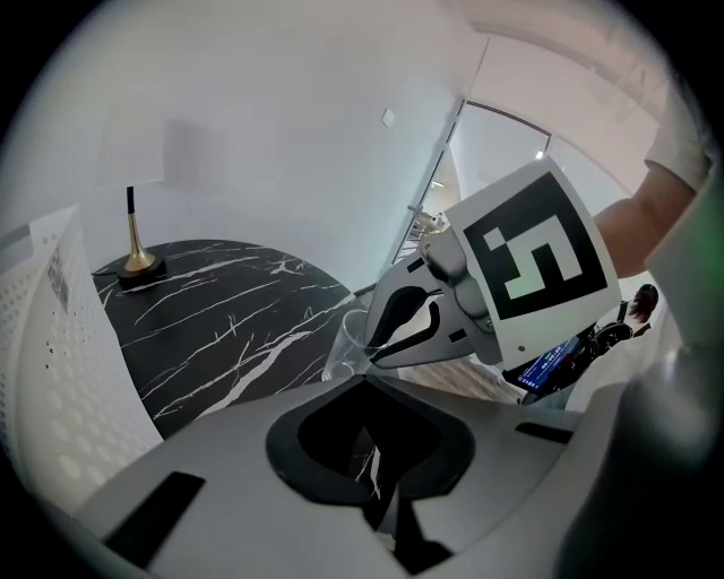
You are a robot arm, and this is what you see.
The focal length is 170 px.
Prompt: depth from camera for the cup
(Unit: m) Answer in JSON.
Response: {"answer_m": 0.169}

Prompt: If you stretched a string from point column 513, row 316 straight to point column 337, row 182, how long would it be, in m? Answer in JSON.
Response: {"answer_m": 0.882}

